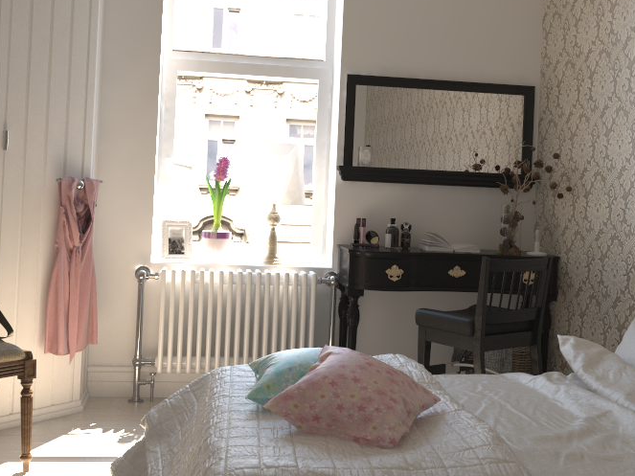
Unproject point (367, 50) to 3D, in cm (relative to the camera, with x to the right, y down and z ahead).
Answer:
(27, -101, 449)

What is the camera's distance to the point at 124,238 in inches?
172

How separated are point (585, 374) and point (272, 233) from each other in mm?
2129

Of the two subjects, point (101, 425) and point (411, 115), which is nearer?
point (101, 425)

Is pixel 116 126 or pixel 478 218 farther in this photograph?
pixel 478 218

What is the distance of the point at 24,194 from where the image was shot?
378 centimetres

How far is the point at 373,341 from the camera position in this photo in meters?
4.60

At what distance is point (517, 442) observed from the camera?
7.20 ft

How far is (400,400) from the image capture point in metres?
2.14

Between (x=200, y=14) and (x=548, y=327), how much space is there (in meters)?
2.51

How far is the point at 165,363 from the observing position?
433cm

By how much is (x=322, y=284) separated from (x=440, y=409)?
2.23m

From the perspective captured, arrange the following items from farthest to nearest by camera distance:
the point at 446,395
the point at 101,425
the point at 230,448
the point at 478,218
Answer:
1. the point at 478,218
2. the point at 101,425
3. the point at 446,395
4. the point at 230,448

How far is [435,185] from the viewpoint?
181 inches

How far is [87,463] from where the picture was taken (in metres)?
3.39

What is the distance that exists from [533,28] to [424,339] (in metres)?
1.92

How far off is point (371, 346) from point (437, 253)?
0.70 metres

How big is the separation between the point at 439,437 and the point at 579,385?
1020 millimetres

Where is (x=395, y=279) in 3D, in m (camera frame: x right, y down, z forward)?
(0.38, 0.20, 4.15)

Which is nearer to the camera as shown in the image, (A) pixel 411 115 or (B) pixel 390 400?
(B) pixel 390 400

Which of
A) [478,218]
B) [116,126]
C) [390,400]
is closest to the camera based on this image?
[390,400]

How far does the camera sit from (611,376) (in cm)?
276

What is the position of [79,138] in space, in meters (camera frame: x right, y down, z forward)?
(-1.13, -0.47, 3.99)
